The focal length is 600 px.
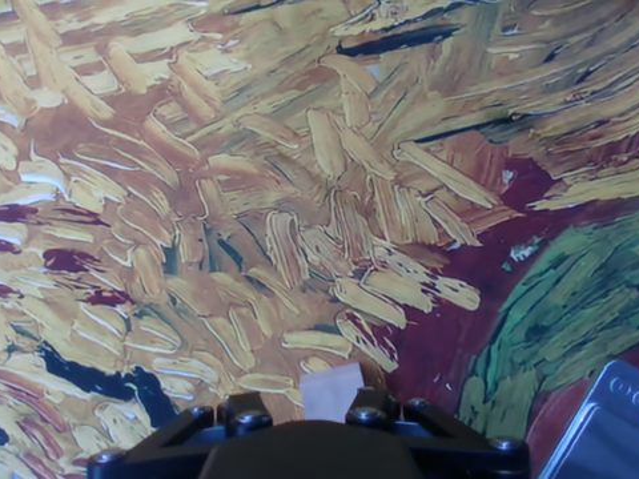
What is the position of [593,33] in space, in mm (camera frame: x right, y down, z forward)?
(142, -107, 314)

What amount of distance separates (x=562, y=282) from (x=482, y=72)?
11.6 centimetres

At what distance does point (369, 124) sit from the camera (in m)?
0.313

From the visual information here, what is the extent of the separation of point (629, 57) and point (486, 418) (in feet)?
0.654

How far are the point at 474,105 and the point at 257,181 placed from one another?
0.392 ft

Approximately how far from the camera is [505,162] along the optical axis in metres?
0.310

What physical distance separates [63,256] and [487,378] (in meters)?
0.226

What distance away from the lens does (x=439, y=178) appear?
12.23 inches

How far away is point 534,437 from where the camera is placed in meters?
0.301

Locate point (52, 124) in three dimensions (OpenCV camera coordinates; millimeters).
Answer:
(-141, -61, 318)

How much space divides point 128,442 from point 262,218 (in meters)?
0.132

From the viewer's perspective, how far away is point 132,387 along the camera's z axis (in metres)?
0.307

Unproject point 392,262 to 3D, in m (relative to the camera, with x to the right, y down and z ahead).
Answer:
(0.037, 0.012, 0.308)

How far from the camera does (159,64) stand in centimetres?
31.9

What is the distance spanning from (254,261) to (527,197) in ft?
0.472

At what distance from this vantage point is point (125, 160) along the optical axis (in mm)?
316

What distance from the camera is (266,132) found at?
314 millimetres

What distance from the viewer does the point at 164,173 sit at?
31.4 centimetres
